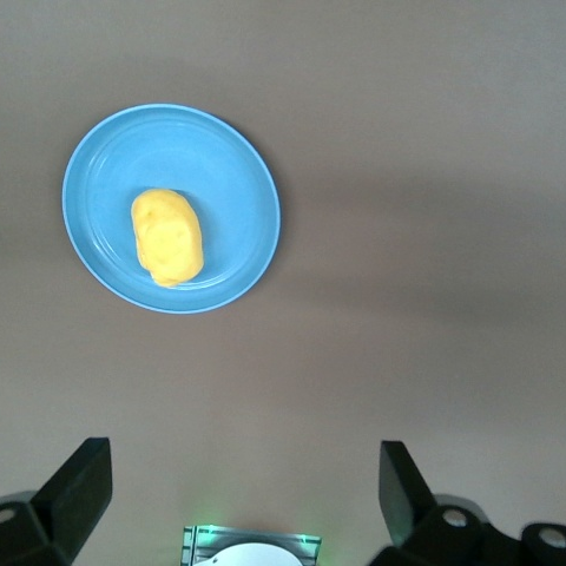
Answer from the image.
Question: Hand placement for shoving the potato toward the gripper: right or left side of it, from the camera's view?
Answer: Left.

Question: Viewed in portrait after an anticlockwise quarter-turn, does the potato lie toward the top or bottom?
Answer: Bottom.

